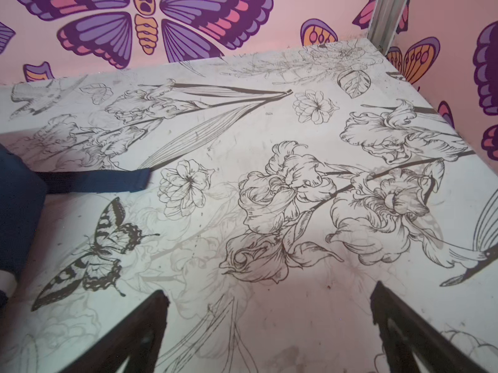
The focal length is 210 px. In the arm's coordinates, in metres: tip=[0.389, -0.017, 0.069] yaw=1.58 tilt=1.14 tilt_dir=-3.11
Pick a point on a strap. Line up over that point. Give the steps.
Strap: pixel (95, 180)
Going straight down, the gripper lands at: (271, 321)
Gap right in the picture ≈ -0.178 m
Gap up in the picture ≈ 0.116 m
Picture right, in the arm's axes = (cos(yaw), sin(yaw)) = (cos(1.58), sin(1.58)) = (-0.009, 1.000)
Picture up, in the arm's axes = (-sin(yaw), cos(yaw)) = (-1.000, -0.009)
Move = gap right * picture right + gap up * picture up = -0.178 * (-0.009, 1.000) + 0.116 * (-1.000, -0.009) = (-0.114, -0.179) m
New position = tip + move = (0.389, -0.017) + (-0.114, -0.179) = (0.275, -0.196) m
Length of the move = sqrt((-0.114)^2 + (-0.179)^2) = 0.212 m
Already lined up (within 0.02 m)? 0.212 >= 0.02, so no
